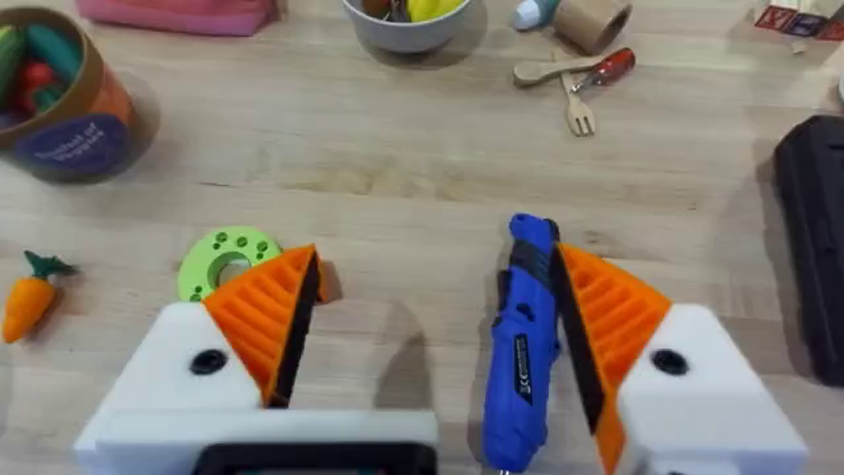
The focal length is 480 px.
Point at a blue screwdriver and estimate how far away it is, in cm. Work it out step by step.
Position in the image: (525, 343)
Edges: (493, 340), (559, 347)
Size in pixels = sqrt((559 - 493)^2 + (347 - 340)^2) = 66 px
Physical size: about 5.1 cm
Distance = focal length * physical size / size in pixels = 480 * 5.1 / 66 = 37.1 cm
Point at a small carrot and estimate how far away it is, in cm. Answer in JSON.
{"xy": [33, 290], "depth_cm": 39.8}
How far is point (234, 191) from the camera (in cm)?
46.2
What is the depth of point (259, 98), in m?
0.506
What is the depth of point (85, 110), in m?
0.409
